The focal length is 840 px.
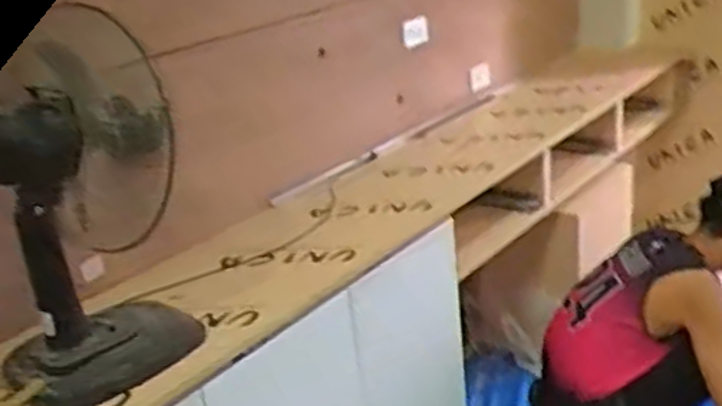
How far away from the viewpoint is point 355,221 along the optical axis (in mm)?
2034

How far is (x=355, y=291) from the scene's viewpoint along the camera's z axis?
6.169 feet

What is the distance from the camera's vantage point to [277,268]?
1.824 metres

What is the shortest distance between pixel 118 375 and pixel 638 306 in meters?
1.430

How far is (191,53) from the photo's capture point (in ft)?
6.102

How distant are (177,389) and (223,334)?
153 millimetres

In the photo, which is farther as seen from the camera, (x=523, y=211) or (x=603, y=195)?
(x=603, y=195)

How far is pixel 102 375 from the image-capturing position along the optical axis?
1.397 m

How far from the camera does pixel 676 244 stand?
2.170m

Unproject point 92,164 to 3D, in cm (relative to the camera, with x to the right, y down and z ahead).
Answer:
(-43.3, -6.3, 137.2)

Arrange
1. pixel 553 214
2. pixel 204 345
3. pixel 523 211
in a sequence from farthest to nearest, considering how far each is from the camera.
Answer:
pixel 553 214 > pixel 523 211 > pixel 204 345

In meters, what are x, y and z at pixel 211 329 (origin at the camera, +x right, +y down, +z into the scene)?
(-0.274, 0.232, 1.551)

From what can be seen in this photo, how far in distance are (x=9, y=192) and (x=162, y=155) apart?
9.41 inches

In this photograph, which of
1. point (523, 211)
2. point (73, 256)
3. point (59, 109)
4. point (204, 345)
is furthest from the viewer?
point (523, 211)

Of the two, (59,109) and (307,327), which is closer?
(59,109)

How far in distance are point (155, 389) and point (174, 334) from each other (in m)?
0.128

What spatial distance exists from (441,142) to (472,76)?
280 mm

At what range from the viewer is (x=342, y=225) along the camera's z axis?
2.010 metres

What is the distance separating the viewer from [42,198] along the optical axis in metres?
1.313

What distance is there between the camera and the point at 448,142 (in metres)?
2.814

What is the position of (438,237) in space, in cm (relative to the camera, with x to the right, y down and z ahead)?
(18.5, 8.2, 199.7)

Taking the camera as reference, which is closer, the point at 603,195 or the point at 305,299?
the point at 305,299

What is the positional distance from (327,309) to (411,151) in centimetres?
106.4
